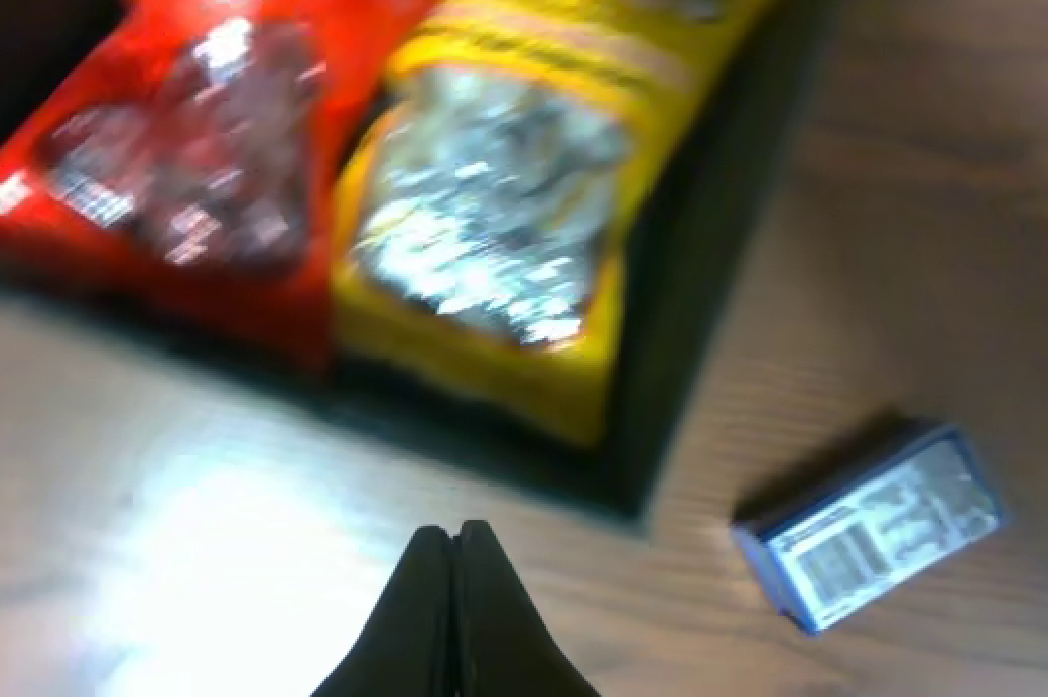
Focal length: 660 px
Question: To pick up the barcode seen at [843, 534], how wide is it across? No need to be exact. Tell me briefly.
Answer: Roughly 24 millimetres.

